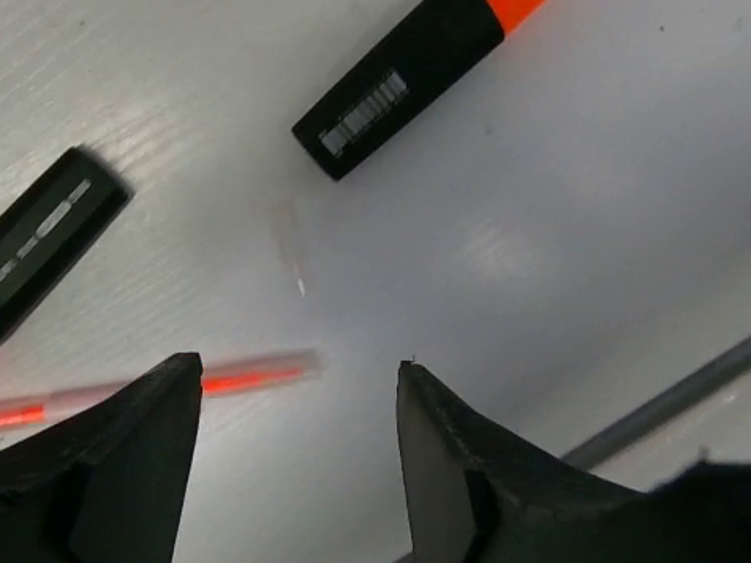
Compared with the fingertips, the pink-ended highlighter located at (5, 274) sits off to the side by 4 in left.
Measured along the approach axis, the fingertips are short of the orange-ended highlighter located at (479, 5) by 4 in.
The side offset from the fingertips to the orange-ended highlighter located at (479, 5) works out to 2 in right.
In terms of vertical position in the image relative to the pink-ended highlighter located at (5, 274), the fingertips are further down.
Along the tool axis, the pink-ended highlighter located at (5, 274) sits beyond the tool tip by 2 in.
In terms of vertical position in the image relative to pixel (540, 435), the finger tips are further up.
